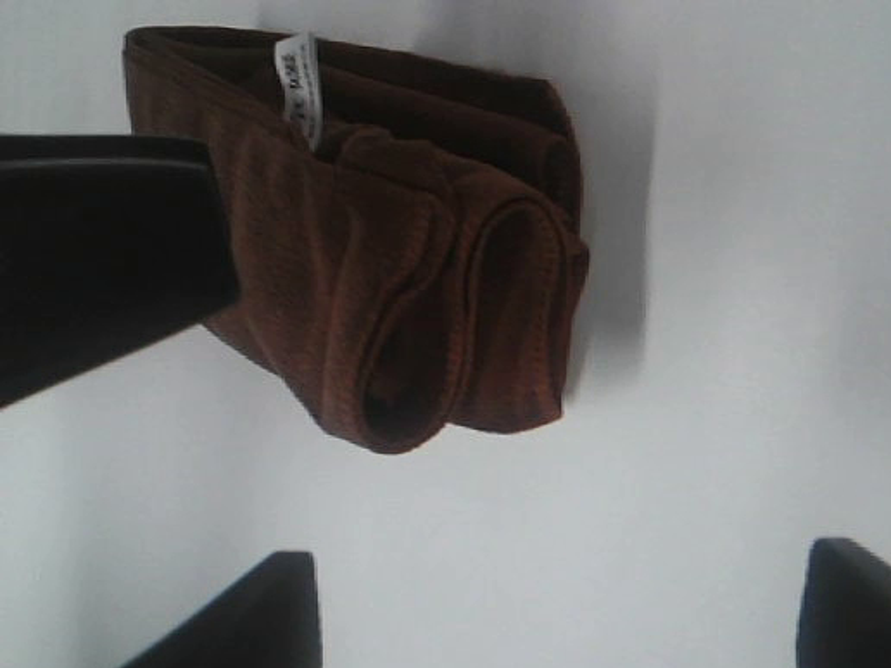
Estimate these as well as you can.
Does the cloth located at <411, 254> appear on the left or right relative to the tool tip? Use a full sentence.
To line up with the cloth located at <411, 254>, the gripper must shift left.
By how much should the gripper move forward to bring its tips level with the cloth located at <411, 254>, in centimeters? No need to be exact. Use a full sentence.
Moving straight along its axis, the tool tip reaches the level of the cloth located at <411, 254> after 10cm.
